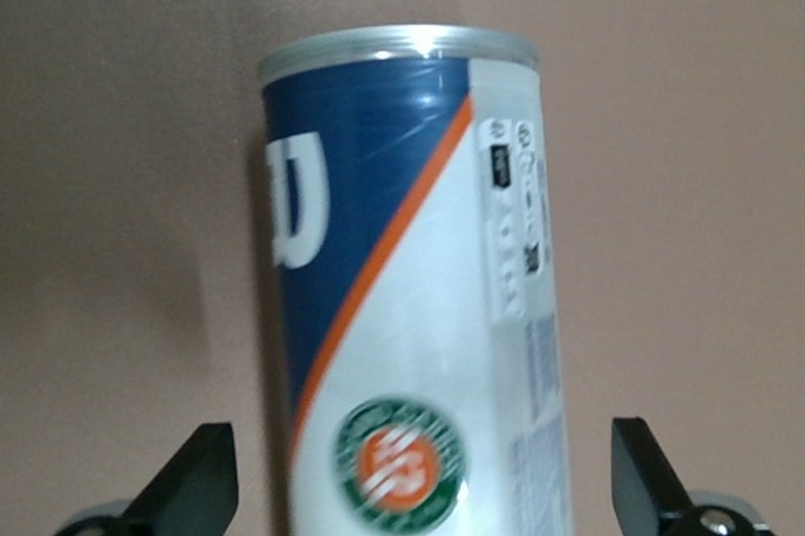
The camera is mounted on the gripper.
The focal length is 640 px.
**What's the distance to the can located at column 428, row 480 from the camera position?**
14 cm.

